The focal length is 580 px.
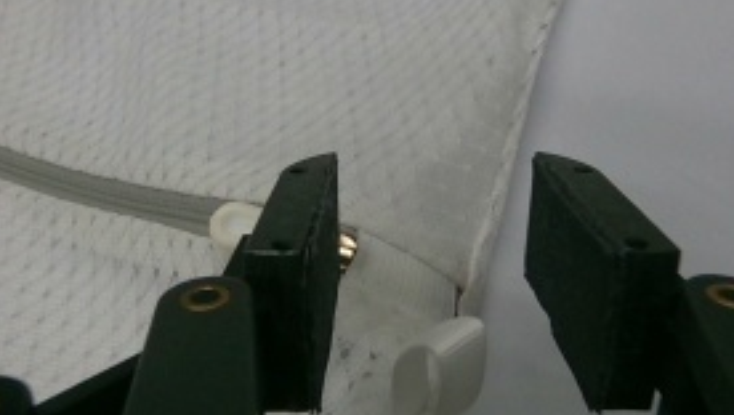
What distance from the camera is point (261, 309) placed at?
75 millimetres

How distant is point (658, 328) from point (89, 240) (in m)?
0.139

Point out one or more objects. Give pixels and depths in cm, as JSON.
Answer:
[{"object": "zip", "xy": [25, 166], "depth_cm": 17.2}]

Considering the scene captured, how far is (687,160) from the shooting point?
14.6 cm

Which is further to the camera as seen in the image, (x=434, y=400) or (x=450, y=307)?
(x=450, y=307)

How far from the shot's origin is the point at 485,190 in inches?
5.88

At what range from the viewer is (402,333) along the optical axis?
0.128 meters

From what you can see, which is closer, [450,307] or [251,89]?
[450,307]

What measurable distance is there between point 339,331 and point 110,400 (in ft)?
0.208

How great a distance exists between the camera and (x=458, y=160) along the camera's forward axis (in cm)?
15.5

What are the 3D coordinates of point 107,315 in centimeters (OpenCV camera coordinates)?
(-6.3, 2.6, 14.5)

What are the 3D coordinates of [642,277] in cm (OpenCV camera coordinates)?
(3.3, 0.8, 6.8)

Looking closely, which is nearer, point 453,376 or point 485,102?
point 453,376

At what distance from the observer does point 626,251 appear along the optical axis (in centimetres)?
6.7

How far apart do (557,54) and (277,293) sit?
0.131m

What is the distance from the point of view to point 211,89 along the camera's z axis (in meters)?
0.180

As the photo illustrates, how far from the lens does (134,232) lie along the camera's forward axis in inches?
6.13
